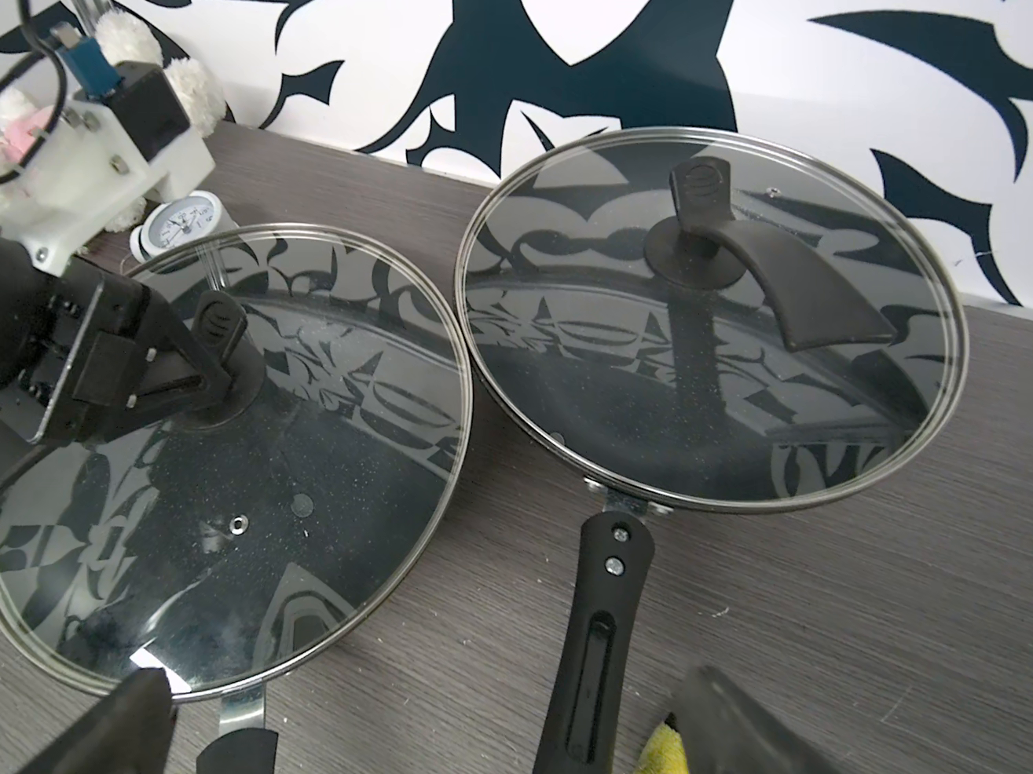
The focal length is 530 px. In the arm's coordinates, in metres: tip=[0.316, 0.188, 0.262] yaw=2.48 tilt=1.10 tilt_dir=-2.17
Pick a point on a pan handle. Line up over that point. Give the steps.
Pan handle: at (572, 767)
Where the gripper would land: (501, 772)
Error right in the picture: about 0.029 m
Error up in the picture: about -0.003 m
Picture right, in the arm's axes = (cos(yaw), sin(yaw)) = (cos(2.48), sin(2.48)) = (-0.789, 0.614)
Picture up, in the arm's axes = (-sin(yaw), cos(yaw)) = (-0.614, -0.789)
Move = error right * picture right + error up * picture up = 0.029 * (-0.789, 0.614) + (-0.003) * (-0.614, -0.789) = (-0.021, 0.020) m
Goal = tip + move = (0.316, 0.188) + (-0.021, 0.020) = (0.295, 0.208) m
Distance to move = sqrt((-0.021)^2 + 0.020^2) = 0.029 m
Lined up already (within 0.02 m)? 0.029 >= 0.02, so no
